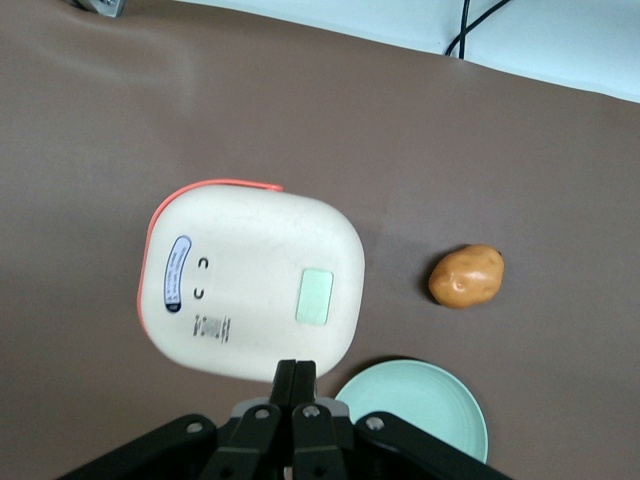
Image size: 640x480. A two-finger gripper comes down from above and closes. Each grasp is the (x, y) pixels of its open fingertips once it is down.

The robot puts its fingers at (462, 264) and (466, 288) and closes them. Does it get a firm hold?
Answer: No

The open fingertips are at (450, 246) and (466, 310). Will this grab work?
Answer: Yes

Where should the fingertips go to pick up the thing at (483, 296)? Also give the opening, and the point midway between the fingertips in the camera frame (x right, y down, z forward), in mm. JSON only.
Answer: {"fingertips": [[452, 243], [475, 311]], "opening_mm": 87, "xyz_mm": [170, 44, 469]}

